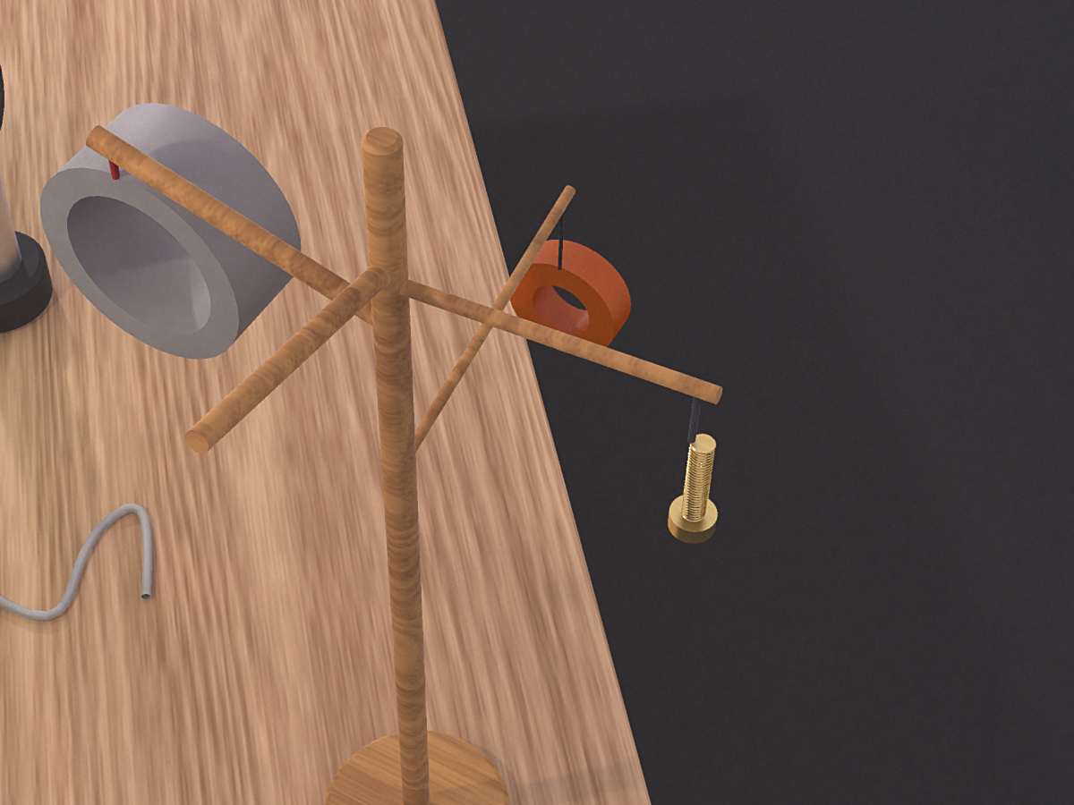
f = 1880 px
### Is point x=807, y=714 nearer to the point the photo was taken from than the bolt at x=694, y=503? Write 1 for yes and 0 for no.
0

### how far away is the bolt at x=694, y=503 from point x=123, y=320
(in feet)
0.9 feet.

### Say the depth of point x=123, y=320. (in feet)
2.8 feet.

### What depth would a depth sensor at the camera report for point x=804, y=249? (in feet)
8.1 feet.

